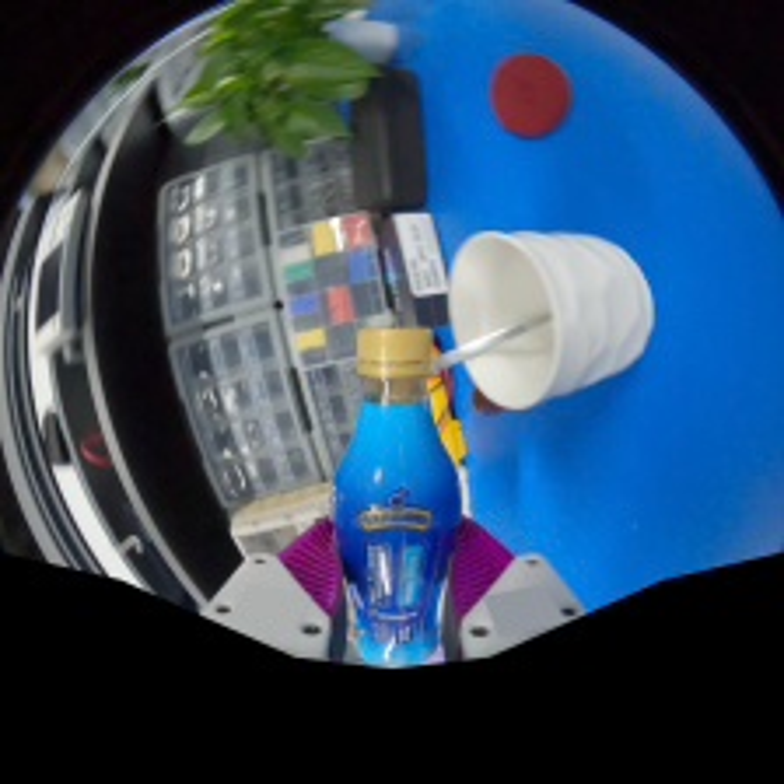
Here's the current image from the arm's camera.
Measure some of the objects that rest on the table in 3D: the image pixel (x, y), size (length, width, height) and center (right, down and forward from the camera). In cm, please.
1. white cup: [600, 306]; [8.2, 8.0, 9.3]; [9.2, -4.5, 14.1] cm

